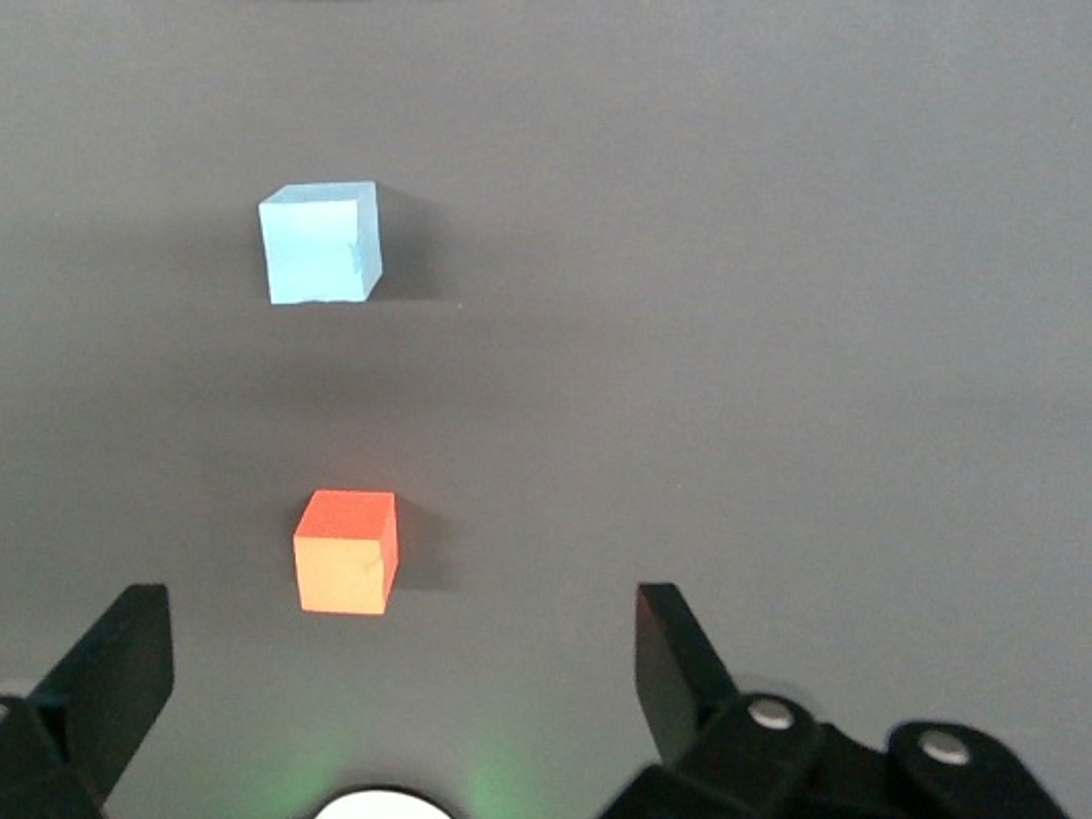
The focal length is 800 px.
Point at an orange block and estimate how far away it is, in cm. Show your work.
Pixel: (345, 538)
Opposite edges: (345, 491), (345, 612)
Apparent span = 612 - 491 = 121 px
True span ≈ 8.3 cm
Depth = focal length · true span / apparent span = 800 · 8.3 / 121 = 54.9 cm
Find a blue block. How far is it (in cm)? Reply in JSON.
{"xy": [319, 226], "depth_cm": 43.2}
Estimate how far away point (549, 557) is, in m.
0.578
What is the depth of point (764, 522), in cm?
54.7
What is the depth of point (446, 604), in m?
0.604
